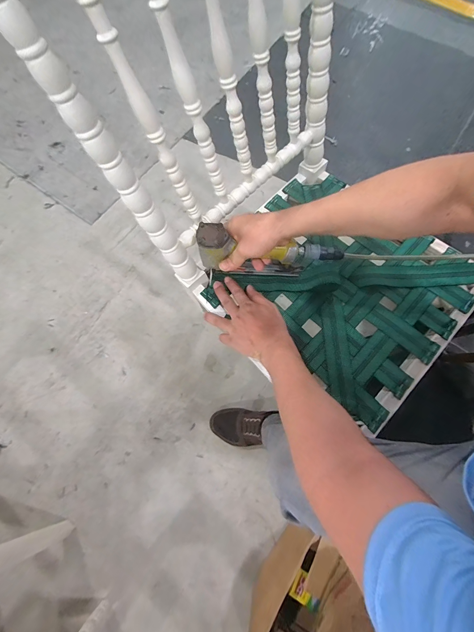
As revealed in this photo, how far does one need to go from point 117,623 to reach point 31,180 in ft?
4.987

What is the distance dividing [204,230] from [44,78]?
0.248 m

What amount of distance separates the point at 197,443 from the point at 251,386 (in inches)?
9.38

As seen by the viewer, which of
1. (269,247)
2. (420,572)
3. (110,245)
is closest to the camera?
(420,572)

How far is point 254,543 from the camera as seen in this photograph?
0.851 metres

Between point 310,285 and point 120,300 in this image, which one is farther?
point 120,300

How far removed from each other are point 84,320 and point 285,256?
83.1cm

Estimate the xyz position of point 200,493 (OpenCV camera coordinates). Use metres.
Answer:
(-0.104, 0.523, 0.877)

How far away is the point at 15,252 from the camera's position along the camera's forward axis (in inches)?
42.55

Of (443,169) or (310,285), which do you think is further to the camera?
(310,285)

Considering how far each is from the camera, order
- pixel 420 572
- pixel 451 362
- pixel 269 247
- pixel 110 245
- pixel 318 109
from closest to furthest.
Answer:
1. pixel 420 572
2. pixel 269 247
3. pixel 318 109
4. pixel 451 362
5. pixel 110 245

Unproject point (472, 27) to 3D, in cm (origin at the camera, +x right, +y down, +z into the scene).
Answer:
(118.4, -144.7, 124.4)

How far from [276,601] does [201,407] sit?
0.506 metres

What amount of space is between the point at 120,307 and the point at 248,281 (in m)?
0.643

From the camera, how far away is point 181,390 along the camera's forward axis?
3.107ft

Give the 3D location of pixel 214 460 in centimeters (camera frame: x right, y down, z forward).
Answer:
(-6.5, 43.8, 89.4)

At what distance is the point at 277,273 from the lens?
0.551 metres

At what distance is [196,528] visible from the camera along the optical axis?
0.854 meters

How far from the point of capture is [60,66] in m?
0.236

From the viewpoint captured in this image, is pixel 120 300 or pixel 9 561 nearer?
pixel 9 561

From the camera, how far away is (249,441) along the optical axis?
84.8cm

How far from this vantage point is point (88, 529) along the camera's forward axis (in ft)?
2.840

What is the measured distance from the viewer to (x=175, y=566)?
83.2cm
